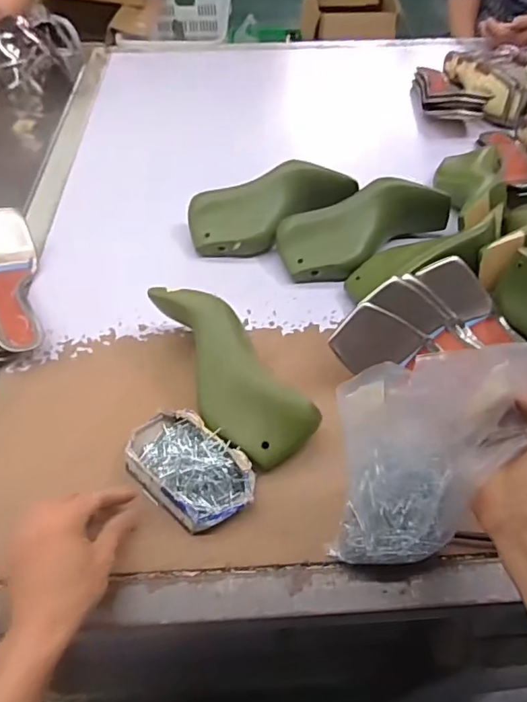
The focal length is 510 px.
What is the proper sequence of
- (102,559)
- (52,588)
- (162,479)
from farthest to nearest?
(162,479) > (102,559) > (52,588)

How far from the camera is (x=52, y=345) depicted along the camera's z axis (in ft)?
2.019

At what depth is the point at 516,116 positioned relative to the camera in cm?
90.7

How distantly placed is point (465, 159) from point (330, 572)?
2.116 ft

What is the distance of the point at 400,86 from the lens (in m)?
1.103

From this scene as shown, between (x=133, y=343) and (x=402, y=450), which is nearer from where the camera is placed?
(x=402, y=450)

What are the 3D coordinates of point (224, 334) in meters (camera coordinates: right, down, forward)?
(-0.039, -0.015, 0.527)

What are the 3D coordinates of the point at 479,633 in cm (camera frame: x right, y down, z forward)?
(30.2, 39.5, 66.0)

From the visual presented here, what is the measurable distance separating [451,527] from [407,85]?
994 mm

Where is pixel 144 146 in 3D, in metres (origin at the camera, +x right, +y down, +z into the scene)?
(-0.244, -0.418, 1.117)

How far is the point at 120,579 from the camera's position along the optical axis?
16.74 inches

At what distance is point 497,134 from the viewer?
88.2 centimetres

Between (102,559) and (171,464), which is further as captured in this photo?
(171,464)

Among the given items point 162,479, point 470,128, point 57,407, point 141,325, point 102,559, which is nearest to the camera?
point 102,559

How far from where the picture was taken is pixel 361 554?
392 millimetres

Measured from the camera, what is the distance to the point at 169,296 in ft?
1.830

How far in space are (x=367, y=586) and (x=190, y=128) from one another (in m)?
1.036

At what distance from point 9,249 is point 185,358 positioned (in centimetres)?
29.7

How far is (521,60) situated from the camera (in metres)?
0.921

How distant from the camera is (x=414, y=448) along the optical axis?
1.216 feet

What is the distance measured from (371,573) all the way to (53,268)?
1.825 ft

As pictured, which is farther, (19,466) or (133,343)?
(133,343)

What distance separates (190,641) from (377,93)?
1117mm
